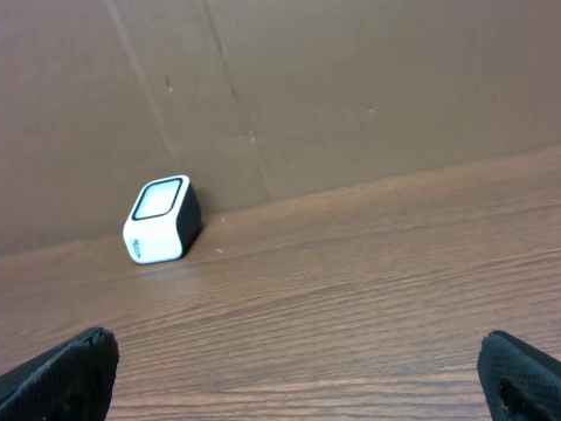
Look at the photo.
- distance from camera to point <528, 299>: 309mm
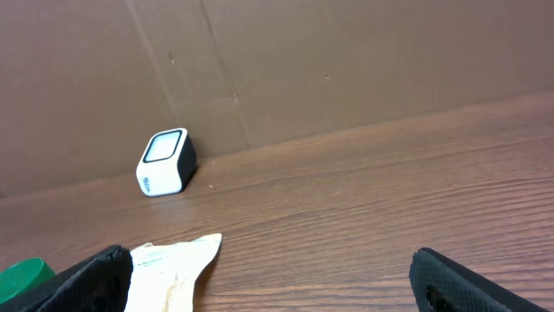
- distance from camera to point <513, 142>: 420mm
